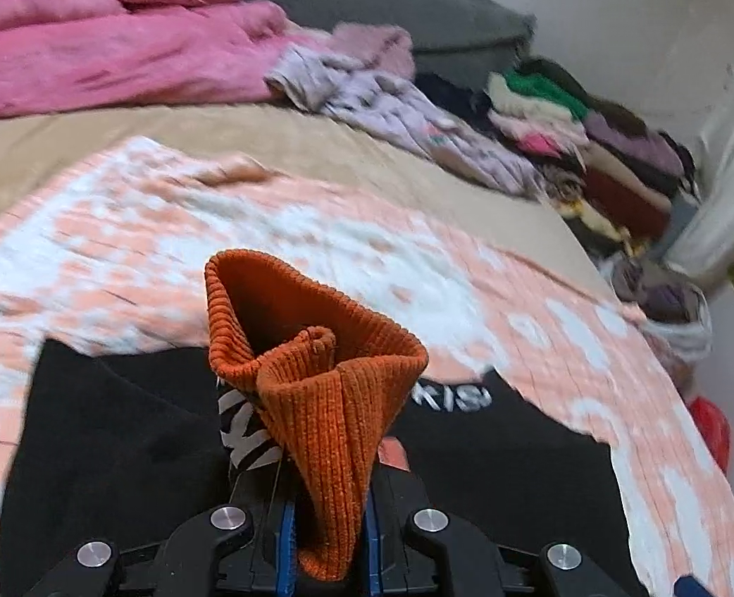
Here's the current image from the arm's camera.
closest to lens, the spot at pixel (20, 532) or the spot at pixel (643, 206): the spot at pixel (20, 532)
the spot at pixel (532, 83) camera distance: 1542 mm
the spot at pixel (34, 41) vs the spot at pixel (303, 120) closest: the spot at pixel (34, 41)
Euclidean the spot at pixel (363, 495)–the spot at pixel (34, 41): 830 mm
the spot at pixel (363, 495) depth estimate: 76 mm
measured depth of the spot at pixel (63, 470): 165 mm
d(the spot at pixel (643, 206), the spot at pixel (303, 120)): 1529 mm
